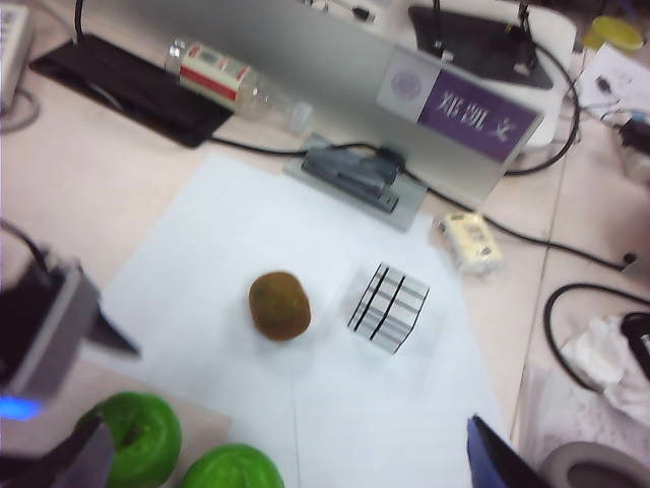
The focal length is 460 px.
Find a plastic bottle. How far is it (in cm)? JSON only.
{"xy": [208, 71], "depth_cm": 61.6}
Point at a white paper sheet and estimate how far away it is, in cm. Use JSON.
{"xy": [343, 412], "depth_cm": 44.6}
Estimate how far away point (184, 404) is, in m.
0.421
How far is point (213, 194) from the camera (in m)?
0.569
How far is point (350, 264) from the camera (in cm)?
55.0
